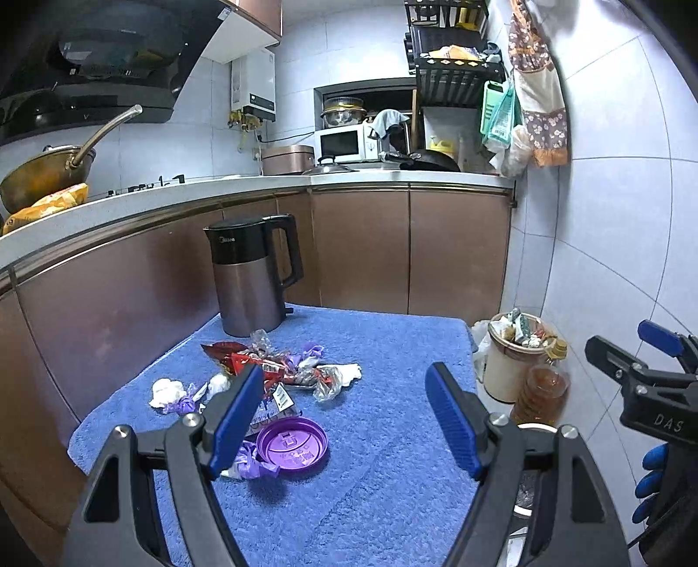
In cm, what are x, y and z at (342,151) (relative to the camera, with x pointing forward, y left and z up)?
(154.0, 2.0, 90.1)

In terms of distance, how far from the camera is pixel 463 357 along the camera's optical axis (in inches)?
16.99

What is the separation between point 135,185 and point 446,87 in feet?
4.96

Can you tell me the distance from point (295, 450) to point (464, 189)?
1094mm

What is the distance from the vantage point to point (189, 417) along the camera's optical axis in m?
0.07

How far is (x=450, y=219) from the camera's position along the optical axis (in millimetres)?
1050

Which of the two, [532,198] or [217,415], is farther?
[532,198]

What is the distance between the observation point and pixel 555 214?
29.28 inches

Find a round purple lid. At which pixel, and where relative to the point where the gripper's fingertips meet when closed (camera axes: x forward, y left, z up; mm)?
(291, 448), offset (152, 65, -155)

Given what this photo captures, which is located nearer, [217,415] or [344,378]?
[217,415]

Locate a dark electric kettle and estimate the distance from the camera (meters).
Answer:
[251, 275], 0.516 meters

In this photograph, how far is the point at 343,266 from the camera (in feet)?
4.18

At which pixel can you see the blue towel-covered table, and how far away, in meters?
(384,358), 0.457 meters

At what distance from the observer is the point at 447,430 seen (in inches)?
3.30

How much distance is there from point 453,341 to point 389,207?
78.0 centimetres

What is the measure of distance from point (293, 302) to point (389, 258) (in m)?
0.47

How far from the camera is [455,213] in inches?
40.75

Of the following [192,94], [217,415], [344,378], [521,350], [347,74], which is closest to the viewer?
[217,415]

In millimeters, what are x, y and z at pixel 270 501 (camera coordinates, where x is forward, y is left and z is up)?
(214, 81, -224)

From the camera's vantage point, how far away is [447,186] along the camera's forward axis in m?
1.00
